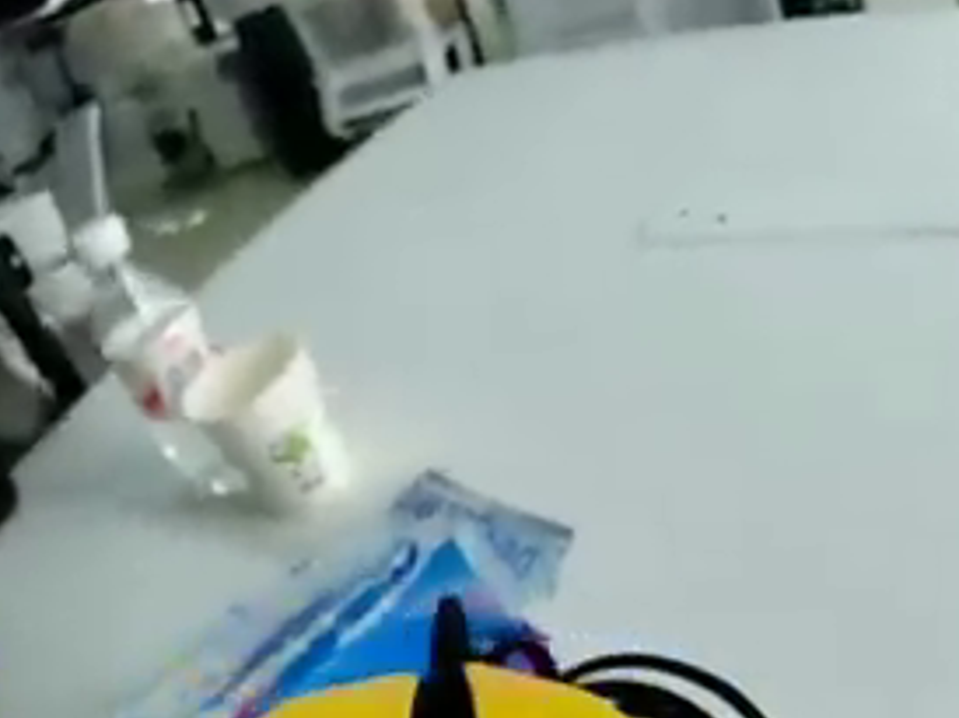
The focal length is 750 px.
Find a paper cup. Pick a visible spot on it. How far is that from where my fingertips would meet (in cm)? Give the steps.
Where the fingertips would meet: pixel (476, 644), depth ~ 12.8 cm
Paper cup: pixel (260, 404), depth ~ 36.1 cm
Ahead = object depth - fingertip depth = 36.1 - 12.8 = 23.3 cm
Right of the fingertips ~ -8.7 cm
Down from the fingertips ~ -2.4 cm
Straight-line distance = sqrt(ahead**2 + right**2 + down**2) = sqrt(23.3**2 + (-8.7)**2 + (-2.4)**2) = 25.0 cm
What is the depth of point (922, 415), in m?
0.292
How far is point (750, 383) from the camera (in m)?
0.358
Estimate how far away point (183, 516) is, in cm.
43.6
